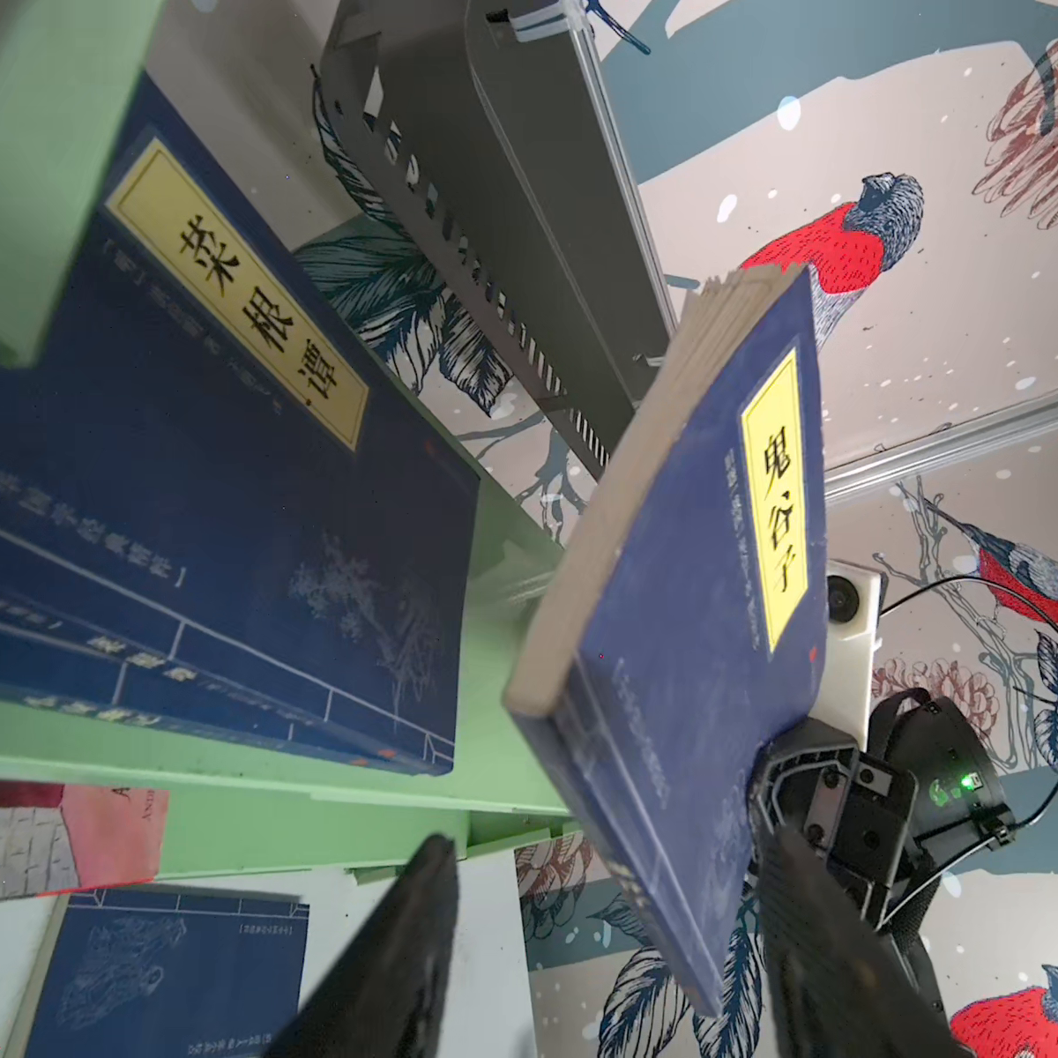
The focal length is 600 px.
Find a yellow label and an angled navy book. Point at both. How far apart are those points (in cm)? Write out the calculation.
Yellow label: pixel (161, 204), depth ~ 15.5 cm
Angled navy book: pixel (173, 972), depth ~ 37.3 cm
Offset in the image plane ~ 37.9 cm
Depth offset = 37.3 - 15.5 = 21.8 cm
Distance = sqrt(offset in the image plane**2 + depth offset**2) = sqrt(37.9**2 + 21.8**2) = 43.7 cm
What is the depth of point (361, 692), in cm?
18.8
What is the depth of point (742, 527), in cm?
13.4
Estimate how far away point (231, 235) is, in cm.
17.6
